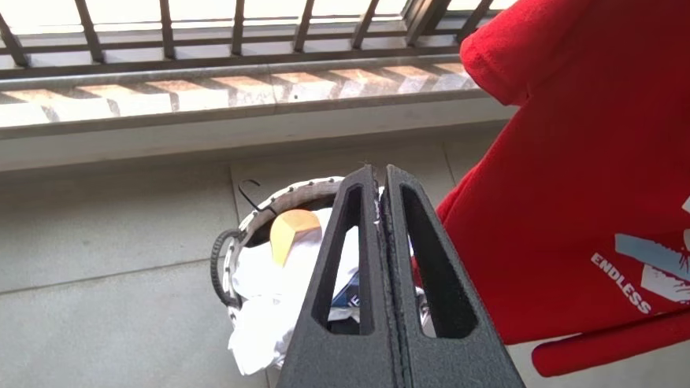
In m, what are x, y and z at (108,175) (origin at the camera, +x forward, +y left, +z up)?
(1.137, 0.534, 0.043)

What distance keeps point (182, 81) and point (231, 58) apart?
0.10 m

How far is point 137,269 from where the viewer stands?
42.87 inches

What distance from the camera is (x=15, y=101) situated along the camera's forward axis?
0.88m

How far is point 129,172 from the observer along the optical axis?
115.3cm

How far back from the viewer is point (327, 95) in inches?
41.19

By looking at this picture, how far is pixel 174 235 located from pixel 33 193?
0.31 metres

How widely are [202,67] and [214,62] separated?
0.03 meters

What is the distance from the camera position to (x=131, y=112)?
922 mm

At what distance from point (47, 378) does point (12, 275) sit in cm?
22.3

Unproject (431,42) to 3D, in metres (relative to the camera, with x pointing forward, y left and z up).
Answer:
(1.140, -0.189, 0.336)

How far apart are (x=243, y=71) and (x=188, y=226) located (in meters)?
0.38

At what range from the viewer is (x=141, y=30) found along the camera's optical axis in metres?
0.92

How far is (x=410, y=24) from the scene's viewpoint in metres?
1.11

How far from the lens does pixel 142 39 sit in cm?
92.9

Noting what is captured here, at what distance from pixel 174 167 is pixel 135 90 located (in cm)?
27.6

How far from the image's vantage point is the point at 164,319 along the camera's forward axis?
106.6cm

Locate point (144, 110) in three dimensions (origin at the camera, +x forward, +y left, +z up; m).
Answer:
(0.928, 0.368, 0.153)
